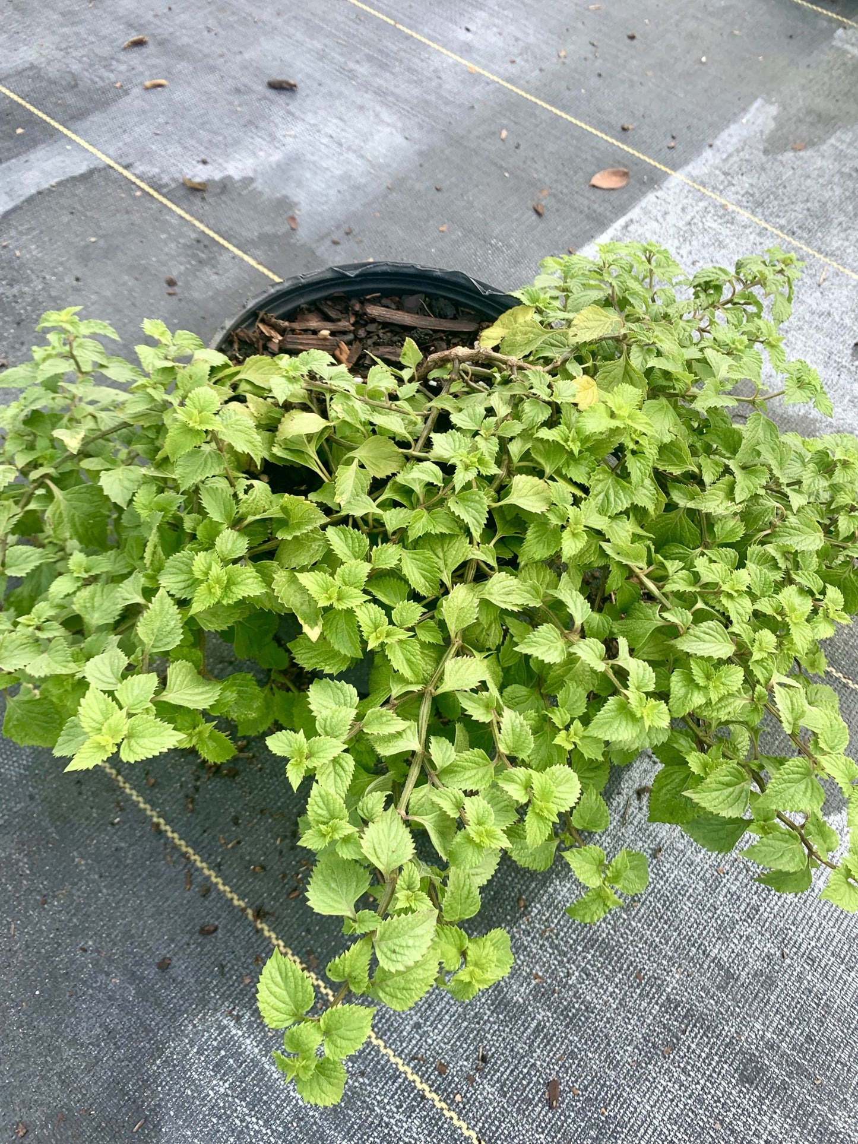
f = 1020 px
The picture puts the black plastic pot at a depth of 0.94 meters.
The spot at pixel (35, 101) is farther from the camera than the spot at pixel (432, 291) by 0.37 meters.
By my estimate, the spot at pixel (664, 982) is 0.86 meters from the camera.
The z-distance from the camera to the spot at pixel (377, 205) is 1.27 meters.
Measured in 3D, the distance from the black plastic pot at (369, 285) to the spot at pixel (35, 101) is 0.67 meters.
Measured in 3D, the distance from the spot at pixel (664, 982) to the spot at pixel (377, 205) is 0.94 meters.
